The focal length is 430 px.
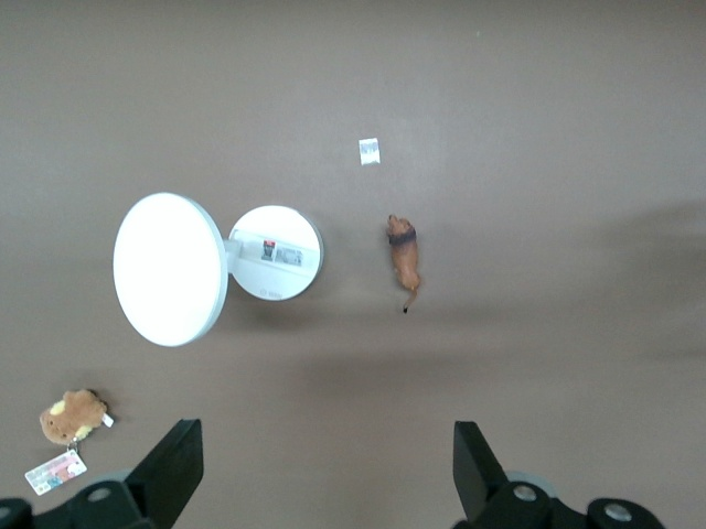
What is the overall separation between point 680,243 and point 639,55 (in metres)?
0.236

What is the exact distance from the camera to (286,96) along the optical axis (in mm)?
535

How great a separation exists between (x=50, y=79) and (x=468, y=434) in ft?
2.179

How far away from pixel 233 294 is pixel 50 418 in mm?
292

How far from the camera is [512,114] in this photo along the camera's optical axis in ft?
1.725

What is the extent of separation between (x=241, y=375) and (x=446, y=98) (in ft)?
1.474

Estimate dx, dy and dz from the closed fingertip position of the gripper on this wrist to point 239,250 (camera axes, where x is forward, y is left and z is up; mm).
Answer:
(364, 133, 85)

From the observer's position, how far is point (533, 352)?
0.560 meters

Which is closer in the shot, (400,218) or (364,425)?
(400,218)

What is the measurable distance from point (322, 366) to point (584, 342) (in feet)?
1.133

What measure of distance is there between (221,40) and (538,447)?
67.4cm

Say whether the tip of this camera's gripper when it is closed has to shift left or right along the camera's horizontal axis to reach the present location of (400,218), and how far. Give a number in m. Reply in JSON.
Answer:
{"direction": "right", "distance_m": 0.067}

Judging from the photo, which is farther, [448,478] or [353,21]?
[448,478]

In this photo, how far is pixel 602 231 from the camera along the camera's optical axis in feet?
1.764

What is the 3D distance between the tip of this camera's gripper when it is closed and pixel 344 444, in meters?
0.459

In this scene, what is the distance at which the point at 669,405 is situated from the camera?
559mm

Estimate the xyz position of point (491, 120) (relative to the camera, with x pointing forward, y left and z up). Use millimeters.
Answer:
(528, -167, 185)

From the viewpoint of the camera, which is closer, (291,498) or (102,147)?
(102,147)

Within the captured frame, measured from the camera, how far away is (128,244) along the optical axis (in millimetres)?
340

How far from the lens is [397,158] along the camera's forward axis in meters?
0.539

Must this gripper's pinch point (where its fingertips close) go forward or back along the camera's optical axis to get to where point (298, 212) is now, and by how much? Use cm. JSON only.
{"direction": "forward", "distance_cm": 36.6}

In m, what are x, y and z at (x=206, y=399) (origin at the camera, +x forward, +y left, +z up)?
(0.588, 0.207, -0.180)

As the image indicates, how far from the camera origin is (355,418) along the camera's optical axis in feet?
1.908

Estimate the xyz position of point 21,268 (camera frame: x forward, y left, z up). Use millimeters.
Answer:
(577, 456, 1)

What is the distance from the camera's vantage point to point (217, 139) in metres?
0.546
